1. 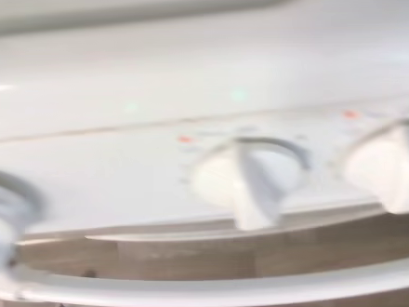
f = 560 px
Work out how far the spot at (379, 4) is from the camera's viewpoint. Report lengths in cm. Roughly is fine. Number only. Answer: 21
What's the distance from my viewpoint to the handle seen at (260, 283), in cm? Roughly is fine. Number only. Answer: 34
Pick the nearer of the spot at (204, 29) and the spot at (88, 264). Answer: spot at (204, 29)
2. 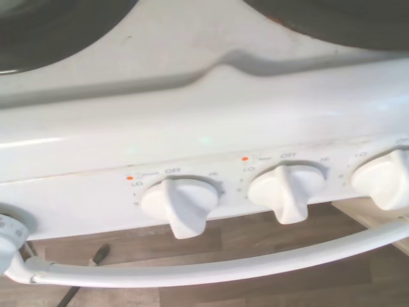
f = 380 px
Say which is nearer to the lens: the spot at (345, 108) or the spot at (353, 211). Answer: spot at (345, 108)
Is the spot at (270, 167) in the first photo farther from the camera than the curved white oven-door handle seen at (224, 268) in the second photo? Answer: No
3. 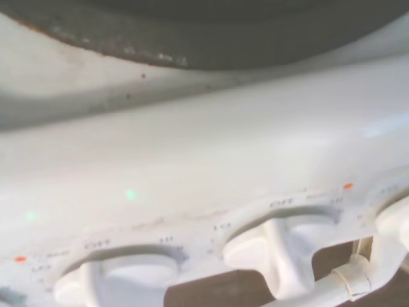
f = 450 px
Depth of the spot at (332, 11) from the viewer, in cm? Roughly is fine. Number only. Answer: 15
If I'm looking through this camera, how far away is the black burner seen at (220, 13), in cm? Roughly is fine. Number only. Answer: 15
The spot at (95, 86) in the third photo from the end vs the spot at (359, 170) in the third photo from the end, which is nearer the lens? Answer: spot at (95, 86) in the third photo from the end
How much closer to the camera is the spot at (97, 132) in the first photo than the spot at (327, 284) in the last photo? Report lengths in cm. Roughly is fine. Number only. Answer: 5
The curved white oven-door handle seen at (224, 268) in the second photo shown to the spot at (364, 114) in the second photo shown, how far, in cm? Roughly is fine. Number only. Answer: 19
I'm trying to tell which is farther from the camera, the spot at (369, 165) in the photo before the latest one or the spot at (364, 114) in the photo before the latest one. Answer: spot at (369, 165) in the photo before the latest one
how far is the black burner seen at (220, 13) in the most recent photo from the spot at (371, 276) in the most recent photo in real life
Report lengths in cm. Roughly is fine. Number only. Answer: 21
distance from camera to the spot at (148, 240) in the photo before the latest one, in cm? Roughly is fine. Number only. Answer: 112
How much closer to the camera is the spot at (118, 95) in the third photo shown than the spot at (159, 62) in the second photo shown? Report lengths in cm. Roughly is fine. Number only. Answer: 6
